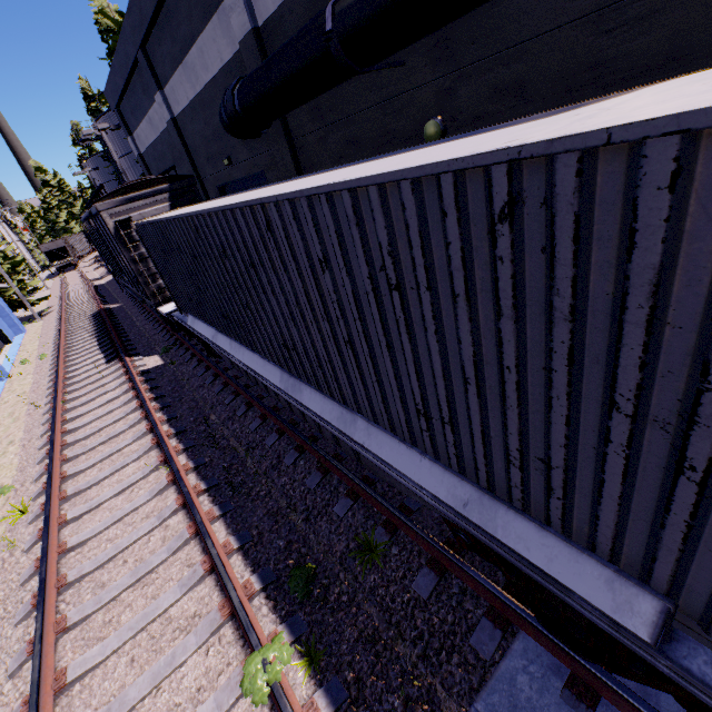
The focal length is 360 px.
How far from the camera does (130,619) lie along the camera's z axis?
4578 mm

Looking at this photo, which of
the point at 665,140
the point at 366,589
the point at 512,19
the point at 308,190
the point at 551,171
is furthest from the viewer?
the point at 512,19

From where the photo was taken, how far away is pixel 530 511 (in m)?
2.62

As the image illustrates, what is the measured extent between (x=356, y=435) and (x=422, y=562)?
1736mm

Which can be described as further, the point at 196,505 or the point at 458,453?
the point at 196,505

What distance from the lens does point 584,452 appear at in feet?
6.50

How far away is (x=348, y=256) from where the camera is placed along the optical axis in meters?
2.76

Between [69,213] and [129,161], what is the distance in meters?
65.5

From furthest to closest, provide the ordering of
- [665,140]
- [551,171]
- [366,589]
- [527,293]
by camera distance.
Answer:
[366,589]
[527,293]
[551,171]
[665,140]

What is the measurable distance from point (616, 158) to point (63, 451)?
11.2 m

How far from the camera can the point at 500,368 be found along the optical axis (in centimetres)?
212

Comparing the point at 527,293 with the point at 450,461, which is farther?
the point at 450,461

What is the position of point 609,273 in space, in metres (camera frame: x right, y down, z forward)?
(1.03, -0.34, 1.45)

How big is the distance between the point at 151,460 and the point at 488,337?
7.62 meters

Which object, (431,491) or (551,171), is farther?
(431,491)

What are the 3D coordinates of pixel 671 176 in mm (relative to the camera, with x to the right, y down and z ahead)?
(1011, -576, 1142)

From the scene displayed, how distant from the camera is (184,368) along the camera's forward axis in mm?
11109

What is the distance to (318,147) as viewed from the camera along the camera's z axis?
9570 mm

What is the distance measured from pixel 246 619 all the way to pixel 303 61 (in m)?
8.62

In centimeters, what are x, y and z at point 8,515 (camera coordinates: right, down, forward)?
(-702, 322, 719)

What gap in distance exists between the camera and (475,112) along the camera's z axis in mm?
6094

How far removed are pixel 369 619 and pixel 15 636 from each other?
4897mm

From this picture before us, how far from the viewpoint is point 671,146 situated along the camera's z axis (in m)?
1.11
